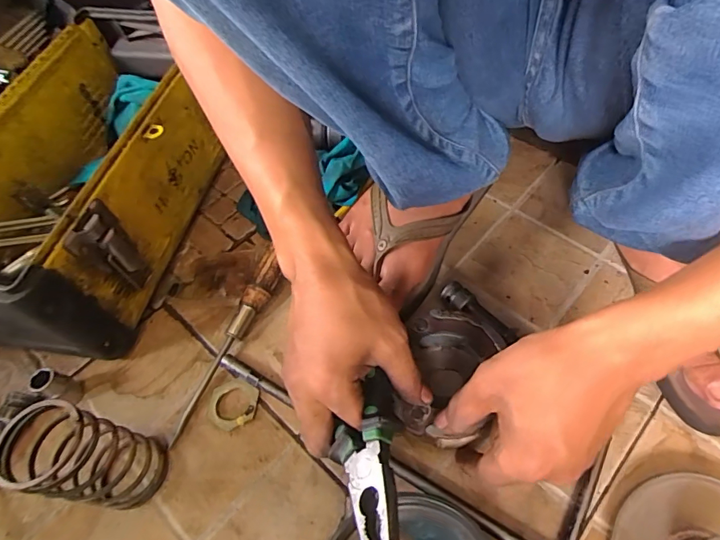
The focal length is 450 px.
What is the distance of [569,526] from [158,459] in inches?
12.03

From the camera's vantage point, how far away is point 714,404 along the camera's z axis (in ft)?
0.983

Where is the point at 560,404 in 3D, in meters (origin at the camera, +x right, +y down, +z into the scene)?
(0.113, 0.076, 0.240)

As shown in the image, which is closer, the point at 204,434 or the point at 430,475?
the point at 430,475

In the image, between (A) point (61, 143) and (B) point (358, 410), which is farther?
(A) point (61, 143)

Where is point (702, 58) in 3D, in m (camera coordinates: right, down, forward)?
(0.108, -0.067, 0.130)

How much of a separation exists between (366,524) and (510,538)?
0.367 feet

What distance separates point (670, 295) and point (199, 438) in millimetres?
353

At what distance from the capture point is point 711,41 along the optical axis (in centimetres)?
12.0

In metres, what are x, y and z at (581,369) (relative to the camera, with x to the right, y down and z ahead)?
(0.123, 0.056, 0.236)

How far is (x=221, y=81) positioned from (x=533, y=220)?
1.016 ft

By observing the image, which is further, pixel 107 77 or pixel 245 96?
pixel 107 77

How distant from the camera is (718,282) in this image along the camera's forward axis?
0.200 meters

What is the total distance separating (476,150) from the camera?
34.1cm

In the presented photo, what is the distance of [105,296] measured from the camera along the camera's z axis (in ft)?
1.294

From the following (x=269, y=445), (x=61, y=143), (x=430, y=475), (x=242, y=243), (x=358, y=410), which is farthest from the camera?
(x=61, y=143)

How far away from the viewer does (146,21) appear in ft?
1.770

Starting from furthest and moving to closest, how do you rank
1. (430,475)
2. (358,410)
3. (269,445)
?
(269,445)
(430,475)
(358,410)

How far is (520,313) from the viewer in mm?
389

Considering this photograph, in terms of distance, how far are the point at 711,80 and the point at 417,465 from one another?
0.980 feet

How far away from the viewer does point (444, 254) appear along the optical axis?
17.01 inches

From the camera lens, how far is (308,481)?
34.2cm

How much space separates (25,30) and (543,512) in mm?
704
